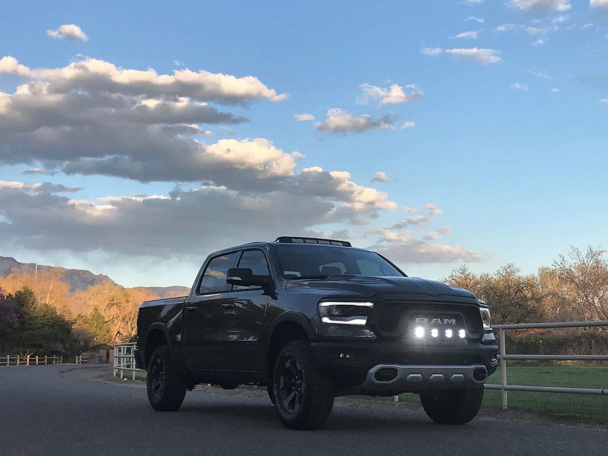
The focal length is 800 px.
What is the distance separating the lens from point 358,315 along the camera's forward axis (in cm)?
793

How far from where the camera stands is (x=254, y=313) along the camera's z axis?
362 inches

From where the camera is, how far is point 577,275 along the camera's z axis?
57.1 m

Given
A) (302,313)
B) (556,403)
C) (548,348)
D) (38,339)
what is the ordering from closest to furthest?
(302,313) < (556,403) < (548,348) < (38,339)

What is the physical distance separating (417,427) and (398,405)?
12.1ft

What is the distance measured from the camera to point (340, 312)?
7.97 metres

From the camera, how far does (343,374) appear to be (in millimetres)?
7822

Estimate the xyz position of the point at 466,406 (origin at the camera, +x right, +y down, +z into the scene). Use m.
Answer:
(1.83, 2.00, 8.92)

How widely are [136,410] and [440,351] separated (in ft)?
17.1

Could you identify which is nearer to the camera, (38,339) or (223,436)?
(223,436)

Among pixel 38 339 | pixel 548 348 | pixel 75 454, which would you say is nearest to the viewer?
pixel 75 454

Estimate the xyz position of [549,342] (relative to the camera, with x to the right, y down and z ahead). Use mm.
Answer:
(10443, 4865, 33645)

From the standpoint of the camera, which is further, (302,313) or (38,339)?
(38,339)

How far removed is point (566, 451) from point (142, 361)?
7.00 m

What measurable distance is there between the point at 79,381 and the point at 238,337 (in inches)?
667

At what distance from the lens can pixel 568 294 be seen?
2262 inches

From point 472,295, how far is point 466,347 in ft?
2.15

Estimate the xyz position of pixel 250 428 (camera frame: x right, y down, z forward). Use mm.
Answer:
(-580, 2175, 8704)

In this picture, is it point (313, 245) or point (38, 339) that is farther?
point (38, 339)

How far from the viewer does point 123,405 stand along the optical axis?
40.8 feet

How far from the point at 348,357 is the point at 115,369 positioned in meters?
21.4

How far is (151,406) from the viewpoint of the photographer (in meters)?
11.7

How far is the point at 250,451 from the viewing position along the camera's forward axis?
682cm
